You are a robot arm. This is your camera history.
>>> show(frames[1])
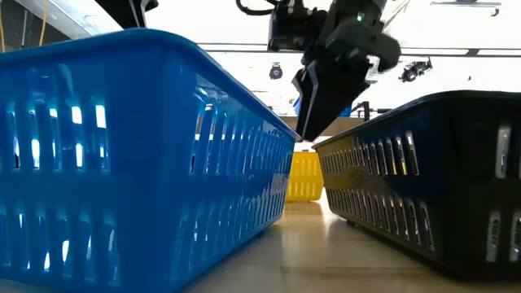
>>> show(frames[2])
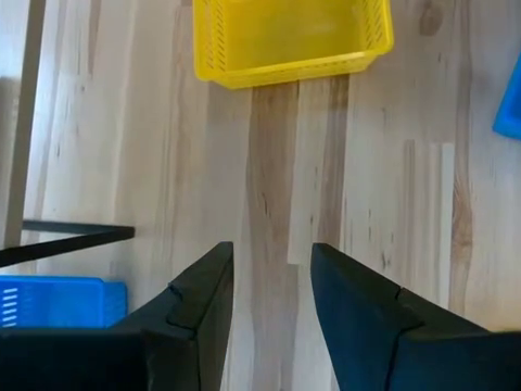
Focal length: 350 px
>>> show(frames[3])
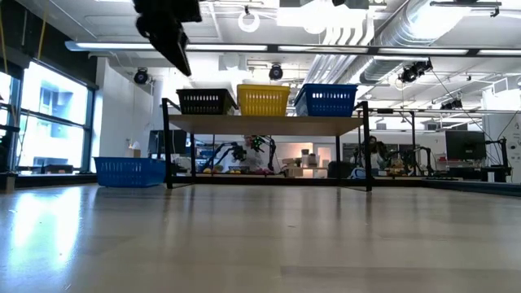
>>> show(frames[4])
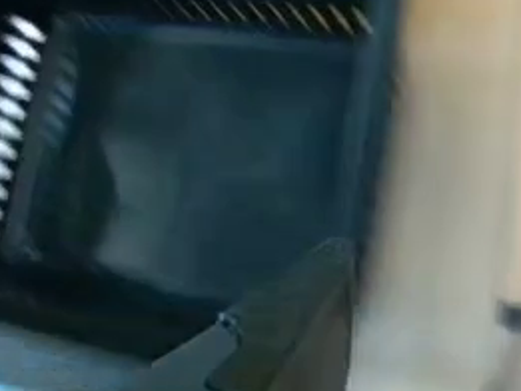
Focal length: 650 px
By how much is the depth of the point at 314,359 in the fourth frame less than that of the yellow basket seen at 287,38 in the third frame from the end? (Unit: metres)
0.264 meters
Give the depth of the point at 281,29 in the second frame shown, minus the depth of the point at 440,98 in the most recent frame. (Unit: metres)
0.150 meters
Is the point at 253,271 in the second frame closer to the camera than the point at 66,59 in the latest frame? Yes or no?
No
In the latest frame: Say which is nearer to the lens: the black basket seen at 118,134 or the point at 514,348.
The black basket seen at 118,134
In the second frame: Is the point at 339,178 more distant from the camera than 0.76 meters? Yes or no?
No
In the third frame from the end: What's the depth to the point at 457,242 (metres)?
Approximately 0.297 meters
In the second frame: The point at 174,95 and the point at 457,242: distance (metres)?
Approximately 0.295 meters
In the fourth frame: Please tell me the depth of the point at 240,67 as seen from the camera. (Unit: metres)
Approximately 0.233 meters
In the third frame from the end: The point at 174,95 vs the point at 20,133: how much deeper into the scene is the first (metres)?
Approximately 0.142 meters
